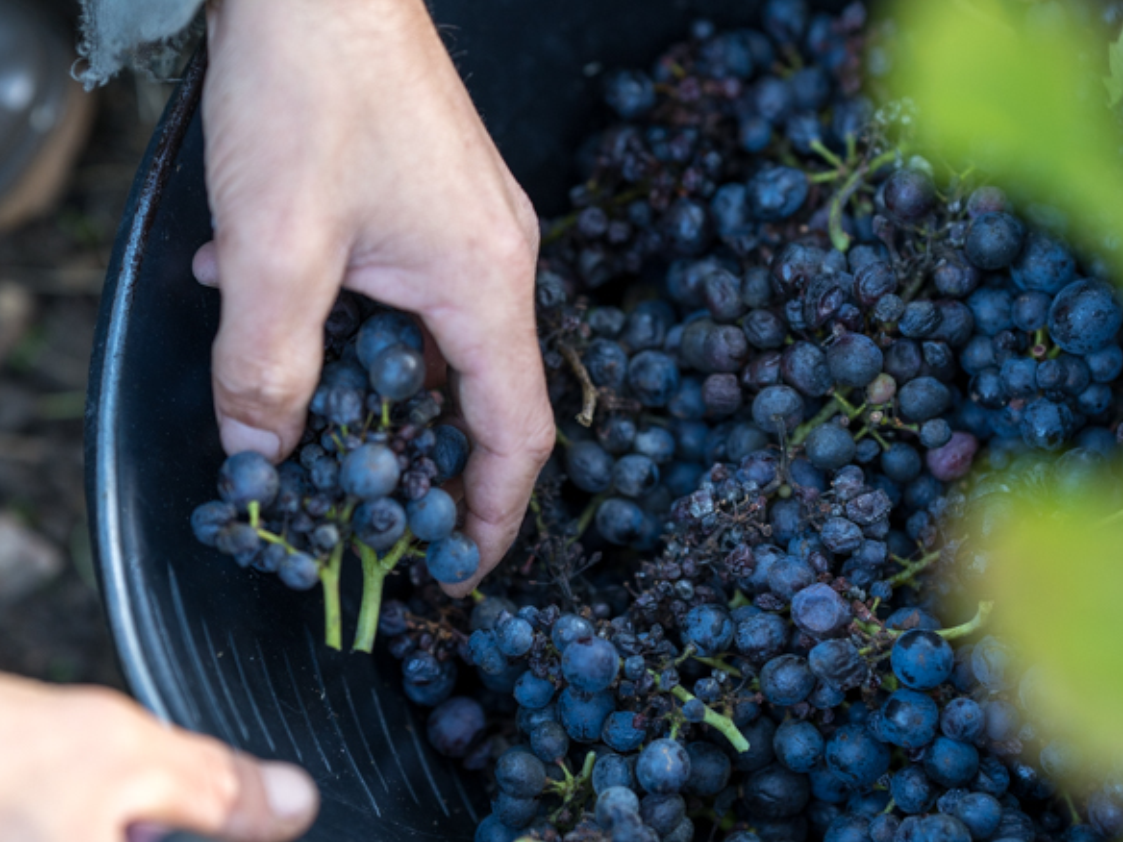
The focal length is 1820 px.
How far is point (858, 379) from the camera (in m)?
0.646
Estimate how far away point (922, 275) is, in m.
0.664
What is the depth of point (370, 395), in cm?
58.2
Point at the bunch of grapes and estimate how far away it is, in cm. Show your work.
Position in the image: (350, 475)
Edge pixels: (304, 587), (416, 325)
Apparent size = sqrt((416 - 304)^2 + (587 - 325)^2) = 285 px
Real size ≈ 9.0 cm
Depth = focal length * real size / apparent size = 1820 * 9.0 / 285 = 57.5 cm
